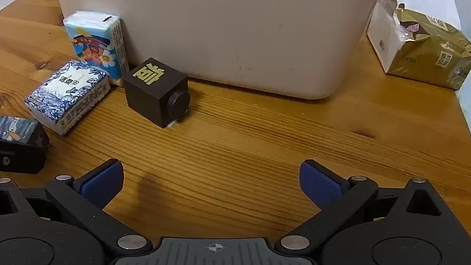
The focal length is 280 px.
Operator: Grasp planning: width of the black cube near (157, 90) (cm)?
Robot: 5.2 centimetres.
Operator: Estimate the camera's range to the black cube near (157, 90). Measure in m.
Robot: 0.191 metres.
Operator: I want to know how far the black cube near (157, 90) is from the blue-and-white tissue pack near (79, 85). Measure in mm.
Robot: 71 millimetres.
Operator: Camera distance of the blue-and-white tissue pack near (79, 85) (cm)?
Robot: 20.4 centimetres.
